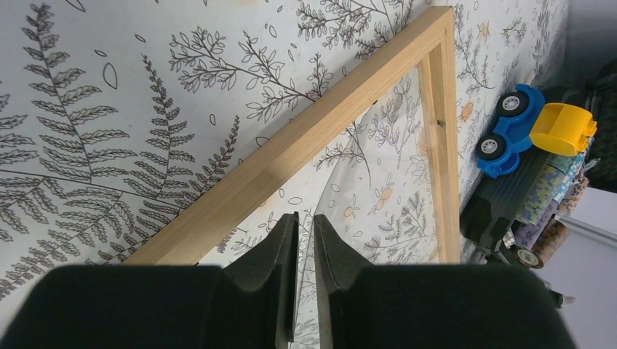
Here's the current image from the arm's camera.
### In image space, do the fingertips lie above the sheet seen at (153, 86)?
no

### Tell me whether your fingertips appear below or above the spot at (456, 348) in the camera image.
above

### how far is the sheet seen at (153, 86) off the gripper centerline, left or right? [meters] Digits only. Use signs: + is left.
0.055

